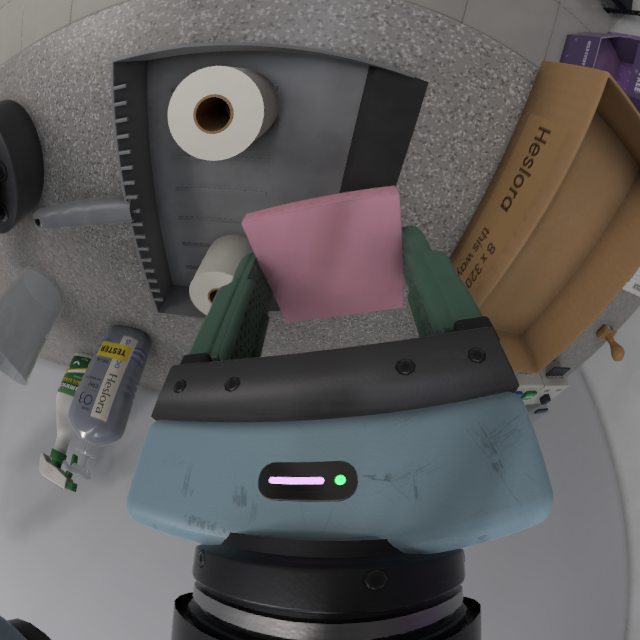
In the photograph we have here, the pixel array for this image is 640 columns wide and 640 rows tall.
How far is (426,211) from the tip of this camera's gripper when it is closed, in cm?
13.5

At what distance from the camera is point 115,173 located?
0.187 metres

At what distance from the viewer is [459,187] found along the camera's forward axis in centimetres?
20.5

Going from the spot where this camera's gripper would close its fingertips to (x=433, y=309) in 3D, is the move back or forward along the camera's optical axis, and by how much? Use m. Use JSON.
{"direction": "back", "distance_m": 0.063}

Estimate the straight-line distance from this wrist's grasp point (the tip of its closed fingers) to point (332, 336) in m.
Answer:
0.220

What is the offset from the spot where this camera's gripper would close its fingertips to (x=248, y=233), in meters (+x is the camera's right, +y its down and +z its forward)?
(-0.042, -0.010, -0.020)

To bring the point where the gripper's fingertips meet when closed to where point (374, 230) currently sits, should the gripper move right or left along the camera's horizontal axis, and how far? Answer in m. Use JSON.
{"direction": "right", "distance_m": 0.020}

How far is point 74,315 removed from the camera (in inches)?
13.31

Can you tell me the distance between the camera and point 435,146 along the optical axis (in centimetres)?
18.0

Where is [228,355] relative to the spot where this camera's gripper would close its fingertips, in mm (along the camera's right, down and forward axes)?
(-39, 46, -55)

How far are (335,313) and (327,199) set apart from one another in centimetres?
7.4

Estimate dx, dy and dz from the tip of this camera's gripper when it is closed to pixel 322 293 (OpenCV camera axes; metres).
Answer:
(-0.005, 0.018, 0.011)

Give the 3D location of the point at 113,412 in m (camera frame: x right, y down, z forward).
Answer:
(-0.262, 0.117, 0.271)

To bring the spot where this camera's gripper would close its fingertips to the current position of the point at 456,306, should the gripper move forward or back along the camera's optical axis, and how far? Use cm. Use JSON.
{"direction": "back", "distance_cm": 6.6}

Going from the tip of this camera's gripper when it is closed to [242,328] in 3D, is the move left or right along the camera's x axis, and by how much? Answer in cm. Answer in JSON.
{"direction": "left", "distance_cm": 3.9}

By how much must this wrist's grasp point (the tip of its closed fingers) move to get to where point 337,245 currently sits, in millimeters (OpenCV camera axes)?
(2, -4, -14)

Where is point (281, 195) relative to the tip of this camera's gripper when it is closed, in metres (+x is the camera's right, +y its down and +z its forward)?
(-0.039, -0.072, 0.066)

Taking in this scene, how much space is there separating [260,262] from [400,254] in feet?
0.243

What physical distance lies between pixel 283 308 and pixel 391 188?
3.72 inches

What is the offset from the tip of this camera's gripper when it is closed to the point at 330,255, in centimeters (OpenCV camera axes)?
(-0.1, 0.0, -1.0)
